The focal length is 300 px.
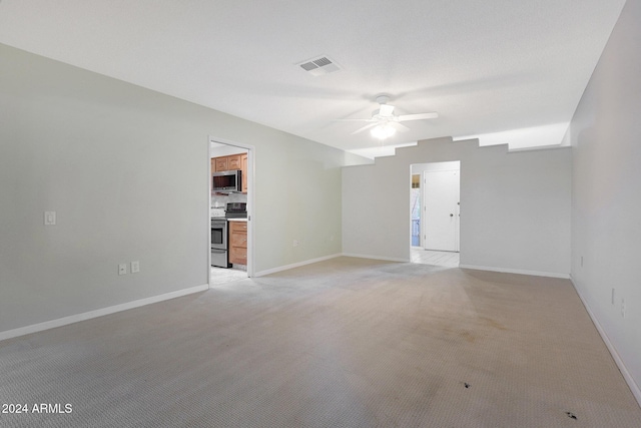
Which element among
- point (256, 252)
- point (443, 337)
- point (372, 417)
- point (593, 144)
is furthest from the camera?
point (256, 252)

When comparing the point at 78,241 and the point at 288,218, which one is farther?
the point at 288,218

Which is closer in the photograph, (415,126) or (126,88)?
(126,88)

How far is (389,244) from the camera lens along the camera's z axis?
642 centimetres

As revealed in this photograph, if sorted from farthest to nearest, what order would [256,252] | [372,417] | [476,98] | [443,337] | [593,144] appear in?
[256,252] → [476,98] → [593,144] → [443,337] → [372,417]

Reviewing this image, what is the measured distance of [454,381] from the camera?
6.24 ft

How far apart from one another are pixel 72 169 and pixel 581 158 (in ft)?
18.9

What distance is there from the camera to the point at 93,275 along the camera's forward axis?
3.01 m

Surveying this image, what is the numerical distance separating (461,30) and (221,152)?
4.97 metres

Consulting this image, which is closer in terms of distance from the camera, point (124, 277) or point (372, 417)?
point (372, 417)

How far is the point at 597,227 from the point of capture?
2816 millimetres

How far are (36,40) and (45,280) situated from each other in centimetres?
205

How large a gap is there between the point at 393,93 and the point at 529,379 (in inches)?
119

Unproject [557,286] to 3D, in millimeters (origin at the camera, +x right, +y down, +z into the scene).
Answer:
(3327, 1013, 4203)

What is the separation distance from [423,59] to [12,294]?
4.15m

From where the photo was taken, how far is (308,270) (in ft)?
17.5

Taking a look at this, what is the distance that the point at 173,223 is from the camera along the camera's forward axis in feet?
12.2

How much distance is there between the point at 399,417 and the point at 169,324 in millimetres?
2248

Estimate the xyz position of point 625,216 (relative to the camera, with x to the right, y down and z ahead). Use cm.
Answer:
(204, 1, 200)

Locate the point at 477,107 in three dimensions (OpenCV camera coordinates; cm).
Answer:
(214, -145, 409)

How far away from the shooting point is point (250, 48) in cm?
259

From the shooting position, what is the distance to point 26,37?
241 cm

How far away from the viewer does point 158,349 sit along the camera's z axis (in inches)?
92.3
